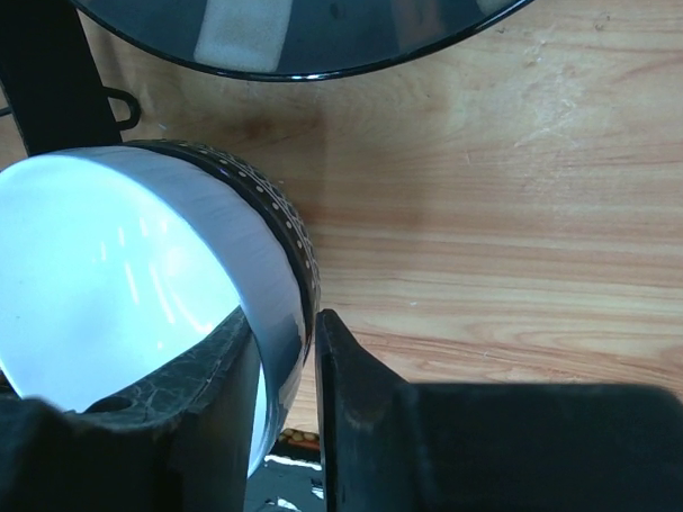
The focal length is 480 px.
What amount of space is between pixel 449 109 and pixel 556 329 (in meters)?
0.10

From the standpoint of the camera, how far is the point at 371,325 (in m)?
0.23

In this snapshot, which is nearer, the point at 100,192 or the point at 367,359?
the point at 367,359

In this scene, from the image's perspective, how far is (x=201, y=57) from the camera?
0.449 feet

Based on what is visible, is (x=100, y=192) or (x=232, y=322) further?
(x=100, y=192)

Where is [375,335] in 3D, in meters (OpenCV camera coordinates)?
(0.015, 0.038, 0.229)

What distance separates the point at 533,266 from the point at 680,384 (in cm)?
7.8

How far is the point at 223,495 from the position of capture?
0.10 meters

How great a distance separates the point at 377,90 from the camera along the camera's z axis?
187 mm

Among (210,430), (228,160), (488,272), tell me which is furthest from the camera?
(488,272)

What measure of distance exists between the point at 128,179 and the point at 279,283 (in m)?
0.05

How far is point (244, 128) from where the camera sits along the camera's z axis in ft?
0.67

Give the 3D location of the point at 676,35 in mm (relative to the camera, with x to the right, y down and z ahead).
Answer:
(107, -71, 162)

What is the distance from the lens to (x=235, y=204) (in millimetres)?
136

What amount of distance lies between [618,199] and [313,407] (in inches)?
6.67

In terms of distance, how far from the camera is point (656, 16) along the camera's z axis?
16.1cm

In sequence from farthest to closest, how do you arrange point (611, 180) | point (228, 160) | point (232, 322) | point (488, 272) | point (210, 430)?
point (488, 272) > point (611, 180) > point (228, 160) > point (232, 322) > point (210, 430)

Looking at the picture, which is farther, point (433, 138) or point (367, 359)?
point (433, 138)

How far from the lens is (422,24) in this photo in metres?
0.12

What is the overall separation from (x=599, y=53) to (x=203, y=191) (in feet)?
0.46

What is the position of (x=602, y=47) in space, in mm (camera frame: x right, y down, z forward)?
(87, -70, 167)

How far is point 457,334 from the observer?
0.22 metres

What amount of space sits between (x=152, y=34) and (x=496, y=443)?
14.7cm
